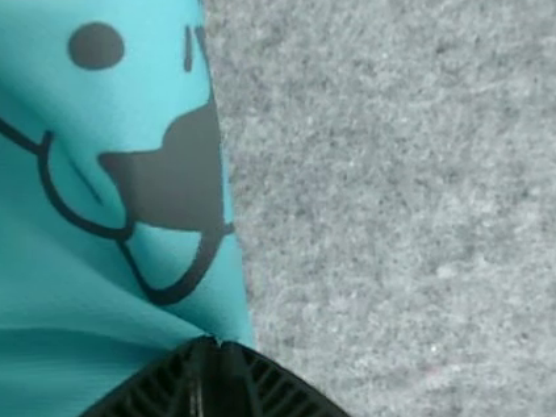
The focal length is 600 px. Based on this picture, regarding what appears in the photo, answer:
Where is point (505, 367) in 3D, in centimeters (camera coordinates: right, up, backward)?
(5.4, -3.8, -14.1)

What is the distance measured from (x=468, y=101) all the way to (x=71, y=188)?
3.70 inches

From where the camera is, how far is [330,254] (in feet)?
0.477

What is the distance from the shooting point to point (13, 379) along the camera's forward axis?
0.133 metres

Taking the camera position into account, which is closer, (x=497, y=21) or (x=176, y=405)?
(x=176, y=405)

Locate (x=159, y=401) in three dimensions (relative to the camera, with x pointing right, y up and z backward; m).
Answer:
(-0.022, -0.035, -0.107)

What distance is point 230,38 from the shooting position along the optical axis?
149 millimetres

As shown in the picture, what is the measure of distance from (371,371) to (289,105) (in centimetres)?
6.8

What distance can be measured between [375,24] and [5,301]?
0.106m

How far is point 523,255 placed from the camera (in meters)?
0.141

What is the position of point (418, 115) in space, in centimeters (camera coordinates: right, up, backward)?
(3.4, 2.2, -14.4)

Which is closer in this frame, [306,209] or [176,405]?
[176,405]

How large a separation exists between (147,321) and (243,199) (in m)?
0.038

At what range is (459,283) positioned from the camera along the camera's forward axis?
0.467 feet

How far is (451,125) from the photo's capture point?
14.4cm

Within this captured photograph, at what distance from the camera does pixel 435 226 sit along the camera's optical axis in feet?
0.470

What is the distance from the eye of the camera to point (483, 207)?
14.3 cm

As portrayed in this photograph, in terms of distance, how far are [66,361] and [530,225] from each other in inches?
4.39

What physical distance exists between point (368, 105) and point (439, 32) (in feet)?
0.077

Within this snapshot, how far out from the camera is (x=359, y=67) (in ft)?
0.478
